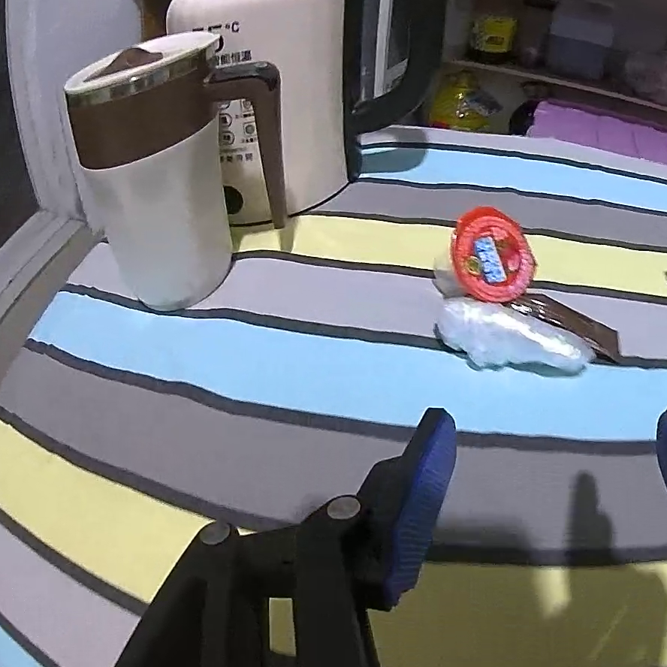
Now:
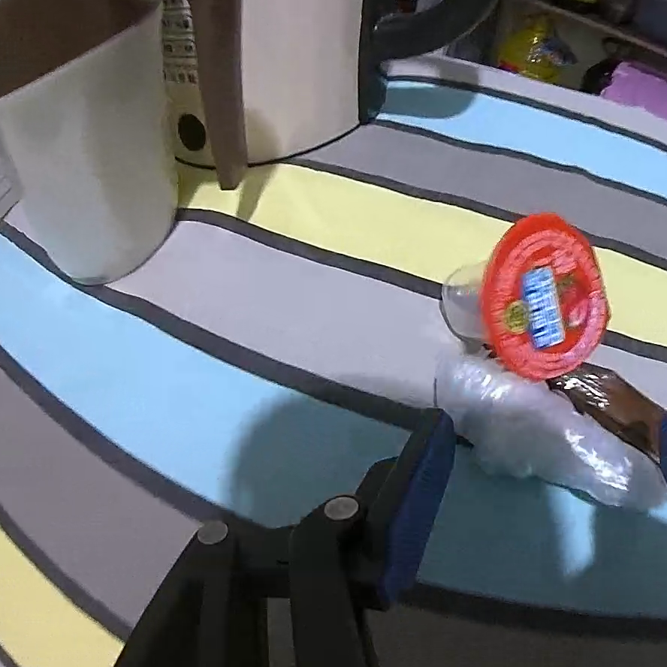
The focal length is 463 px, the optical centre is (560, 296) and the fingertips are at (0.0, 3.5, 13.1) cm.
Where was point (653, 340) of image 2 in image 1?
[576, 283]
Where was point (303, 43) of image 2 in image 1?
[308, 128]
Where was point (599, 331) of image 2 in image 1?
[530, 273]
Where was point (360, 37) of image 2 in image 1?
[343, 119]
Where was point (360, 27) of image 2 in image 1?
[343, 112]
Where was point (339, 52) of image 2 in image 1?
[329, 131]
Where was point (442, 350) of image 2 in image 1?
[436, 303]
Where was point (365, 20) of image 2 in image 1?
[345, 107]
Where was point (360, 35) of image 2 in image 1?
[343, 118]
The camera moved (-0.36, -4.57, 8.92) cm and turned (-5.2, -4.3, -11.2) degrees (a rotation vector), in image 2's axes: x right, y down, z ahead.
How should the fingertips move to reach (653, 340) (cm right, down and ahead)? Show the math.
Same point in image 1: (576, 283)
Lens distortion: small
Without the rotation = (576, 283) rotated by (5.2, 4.3, 11.2) degrees = (617, 248)
Shift in y = 248 - 340 = -92 px
Pixels from centre = 248 - 296 = -48 px
Depth = (focal length · move down - pixels from centre · move ahead) / shift = (463 · (-4.57) - (-48) · 8.92) / (-92) = (-2115.91 - (-428.16)) / (-92) = -1687.75 / (-92) = 18.3 cm
Right of the camera = (x - centre x) · depth / focal length = (653 - 560) · 18.3 / 463 = 3.7 cm
Down from the camera = (y - centre y) · depth / focal length = (340 - 296) · 18.3 / 463 = 1.7 cm
From the fingertips = (right, down, depth) - fingertips = (3.7, 1.7, 18.3) - (0.0, 3.5, 13.1) = (3.7, -1.8, 5.2) cm
Between the fingers? no
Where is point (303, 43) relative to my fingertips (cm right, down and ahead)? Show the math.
Same point in image 1: (308, 128)
Lens distortion: too large to triangulate
Depth ≈ 15.4 cm
Right of the camera ≈ -11.0 cm
Down from the camera ≈ -10.9 cm
From the fingertips = (right, down, depth) - fingertips = (-11.0, -10.9, 15.4) - (0.0, 3.5, 13.1) = (-11.0, -14.4, 2.3) cm
Between the fingers? no
